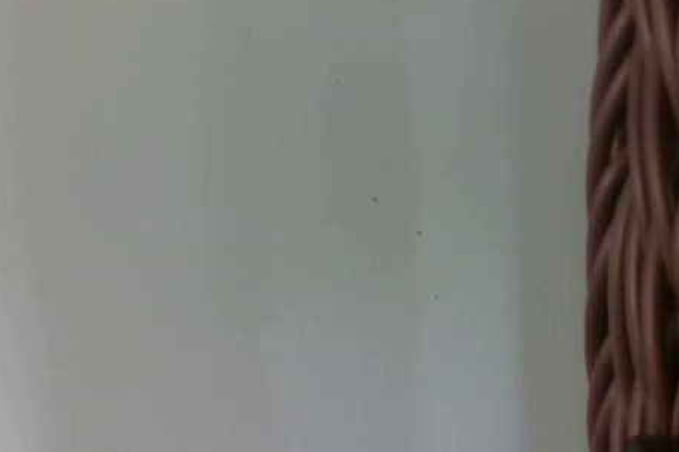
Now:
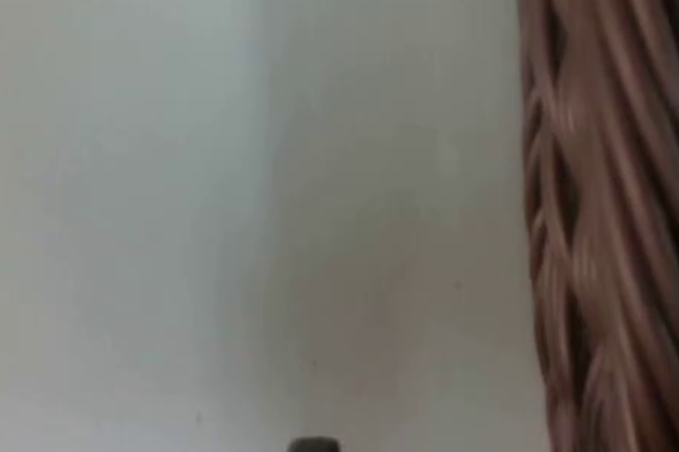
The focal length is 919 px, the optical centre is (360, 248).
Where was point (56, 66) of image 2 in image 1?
out of view
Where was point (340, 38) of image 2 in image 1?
out of view
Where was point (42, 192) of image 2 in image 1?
out of view
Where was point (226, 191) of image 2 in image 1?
out of view
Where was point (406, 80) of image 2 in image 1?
out of view
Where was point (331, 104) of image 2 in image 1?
out of view
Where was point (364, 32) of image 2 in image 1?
out of view
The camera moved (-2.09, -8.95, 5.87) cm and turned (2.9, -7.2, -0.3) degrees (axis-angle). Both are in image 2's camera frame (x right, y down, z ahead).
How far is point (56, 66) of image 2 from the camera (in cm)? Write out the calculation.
In image 1: out of view, so can't triangulate
Depth by eye ~ 13.7 cm
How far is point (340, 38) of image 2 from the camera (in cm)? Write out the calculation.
In image 1: out of view, so can't triangulate
Depth by eye ~ 15.0 cm
